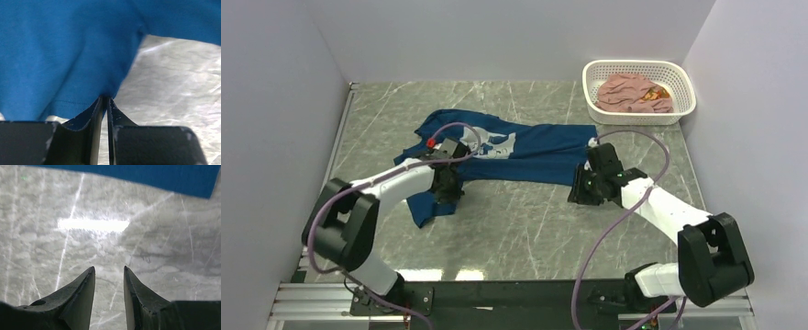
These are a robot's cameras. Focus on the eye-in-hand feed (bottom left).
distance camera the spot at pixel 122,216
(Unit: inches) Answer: 6.6 in
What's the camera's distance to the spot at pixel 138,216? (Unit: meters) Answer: 0.162 m
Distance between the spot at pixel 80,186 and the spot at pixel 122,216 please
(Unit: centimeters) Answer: 5.0 cm
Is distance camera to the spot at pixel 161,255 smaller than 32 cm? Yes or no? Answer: Yes
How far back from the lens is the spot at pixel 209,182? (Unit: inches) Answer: 5.2 in
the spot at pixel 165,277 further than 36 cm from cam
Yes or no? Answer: No
